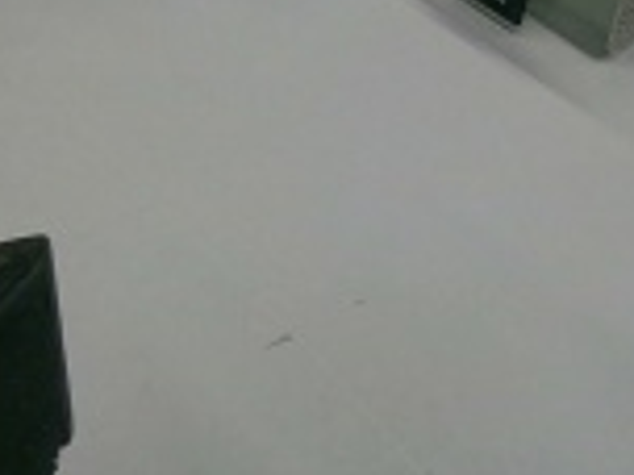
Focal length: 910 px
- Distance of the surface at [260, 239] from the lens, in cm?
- 20.6cm.
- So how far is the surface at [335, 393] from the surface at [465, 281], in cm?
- 4.0cm.
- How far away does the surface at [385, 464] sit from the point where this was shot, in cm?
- 16.8cm.
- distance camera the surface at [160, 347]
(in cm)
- 18.7cm.
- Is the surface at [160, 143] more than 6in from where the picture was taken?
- Yes.
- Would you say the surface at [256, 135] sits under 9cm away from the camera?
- No.
